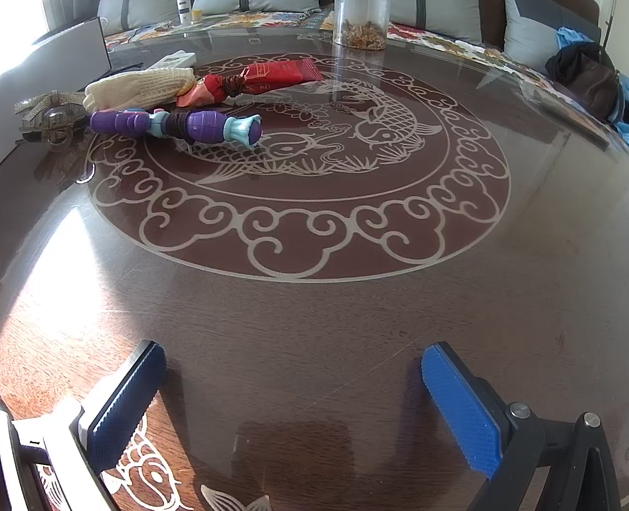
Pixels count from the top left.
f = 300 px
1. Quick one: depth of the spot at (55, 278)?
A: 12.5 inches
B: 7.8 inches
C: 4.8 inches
C
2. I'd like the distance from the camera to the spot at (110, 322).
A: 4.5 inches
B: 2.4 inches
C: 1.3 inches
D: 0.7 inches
A
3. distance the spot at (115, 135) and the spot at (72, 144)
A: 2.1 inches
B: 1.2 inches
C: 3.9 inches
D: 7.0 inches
A
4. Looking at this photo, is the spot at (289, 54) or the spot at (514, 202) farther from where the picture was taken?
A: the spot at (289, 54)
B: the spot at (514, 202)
A
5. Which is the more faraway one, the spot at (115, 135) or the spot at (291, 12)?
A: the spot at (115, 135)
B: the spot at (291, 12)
B
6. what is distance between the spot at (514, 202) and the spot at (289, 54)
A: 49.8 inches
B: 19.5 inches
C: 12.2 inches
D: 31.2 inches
C
